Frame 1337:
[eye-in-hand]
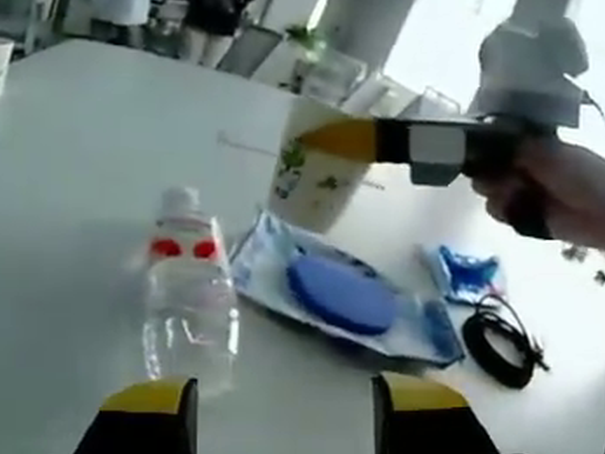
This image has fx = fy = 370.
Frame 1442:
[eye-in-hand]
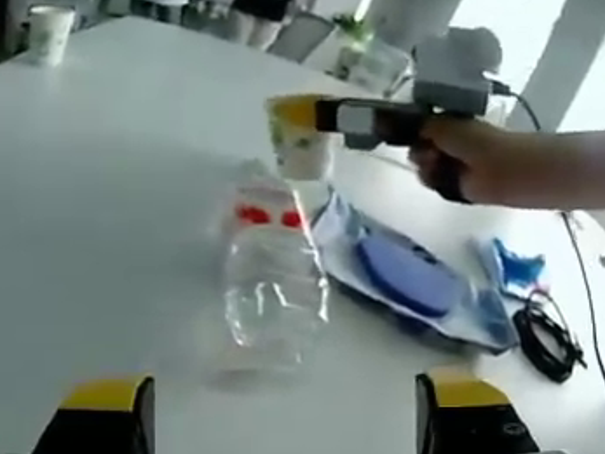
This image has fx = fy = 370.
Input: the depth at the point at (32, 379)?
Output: 5.0 inches
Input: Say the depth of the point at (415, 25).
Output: 174.2 inches
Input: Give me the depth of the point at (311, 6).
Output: 192.4 inches
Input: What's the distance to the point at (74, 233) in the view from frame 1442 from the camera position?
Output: 8.3 inches
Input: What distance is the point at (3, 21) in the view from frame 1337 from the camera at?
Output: 60.9 inches
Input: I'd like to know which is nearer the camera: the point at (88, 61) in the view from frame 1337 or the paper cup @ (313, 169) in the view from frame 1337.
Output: The paper cup @ (313, 169) in the view from frame 1337
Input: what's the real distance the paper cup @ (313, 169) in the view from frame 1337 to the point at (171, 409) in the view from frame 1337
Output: 6.9 inches
